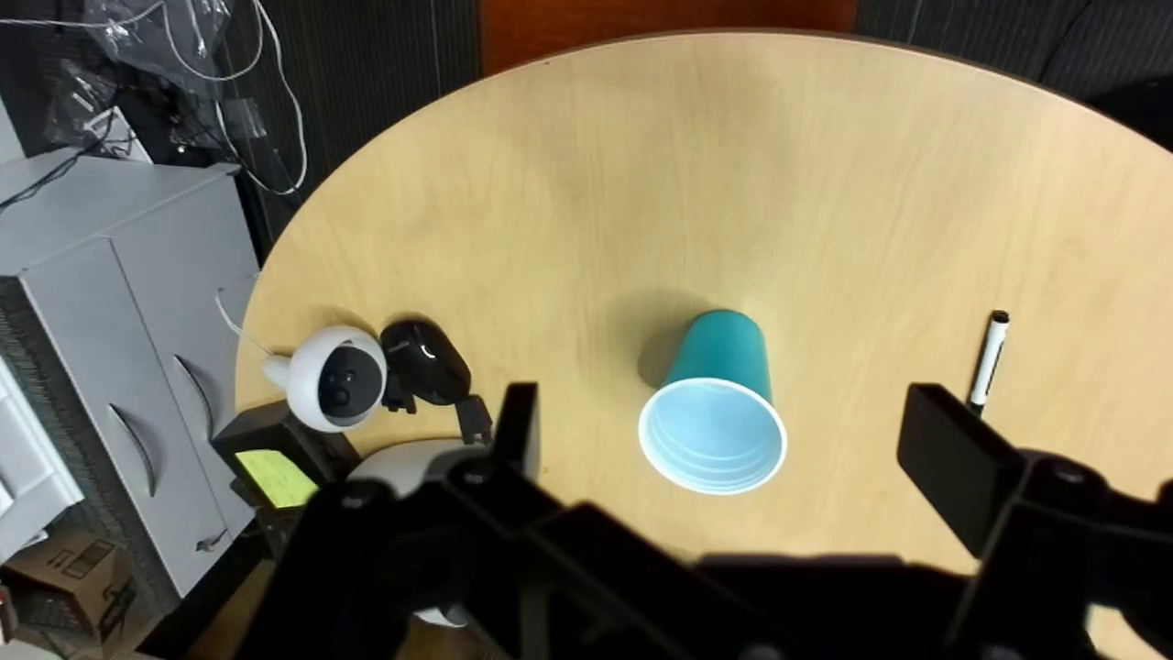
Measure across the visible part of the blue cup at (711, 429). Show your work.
True size ≈ 12.0 cm
Endpoints: (688, 331), (726, 493)
Size in pixels = √((726 − 688)² + (493 − 331)²) = 166 px
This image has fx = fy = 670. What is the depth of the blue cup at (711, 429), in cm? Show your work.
Distance = focal length × true size ÷ size in pixels = 670 × 12.0 ÷ 166 = 48.4 cm
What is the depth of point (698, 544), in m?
0.66
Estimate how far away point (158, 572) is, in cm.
128.3
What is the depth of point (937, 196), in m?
0.44
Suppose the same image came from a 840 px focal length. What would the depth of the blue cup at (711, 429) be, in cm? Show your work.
Distance = focal length × true size ÷ size in pixels = 840 × 12.0 ÷ 166 = 60.7 cm
